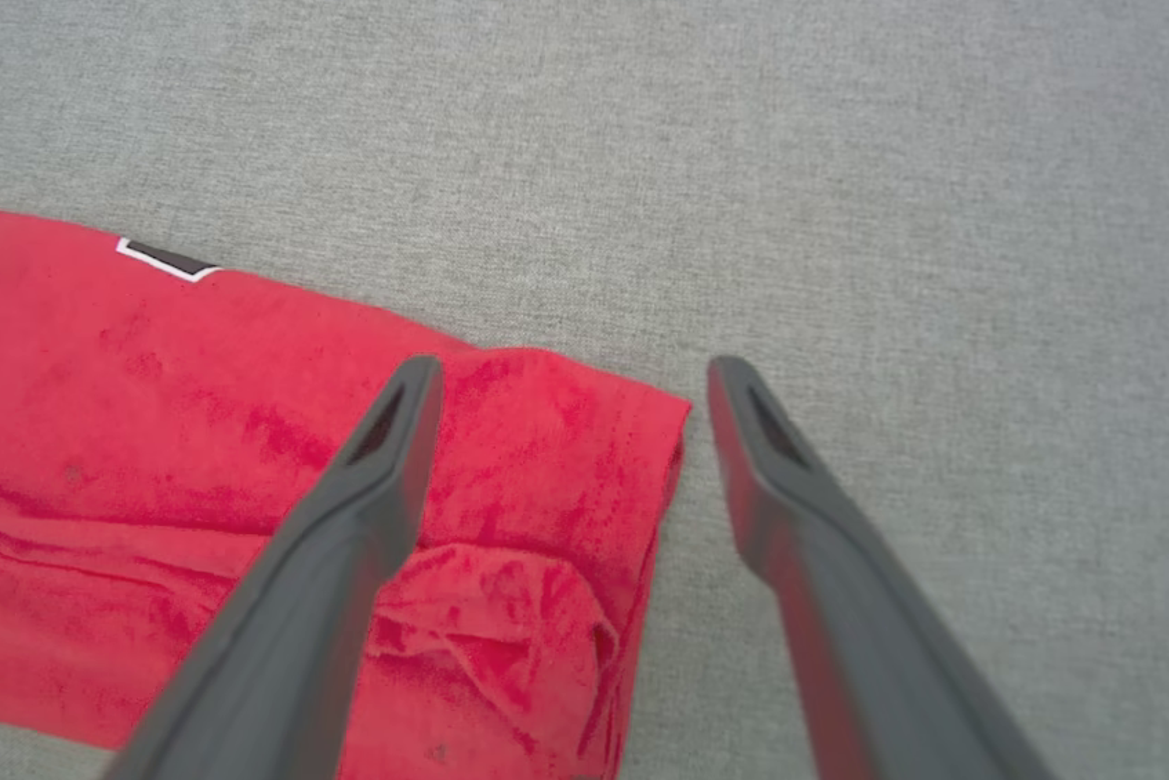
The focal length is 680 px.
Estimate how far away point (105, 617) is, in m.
0.174
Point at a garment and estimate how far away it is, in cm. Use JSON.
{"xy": [54, 403], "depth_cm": 19.2}
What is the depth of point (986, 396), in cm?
19.0
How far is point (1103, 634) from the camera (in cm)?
17.1
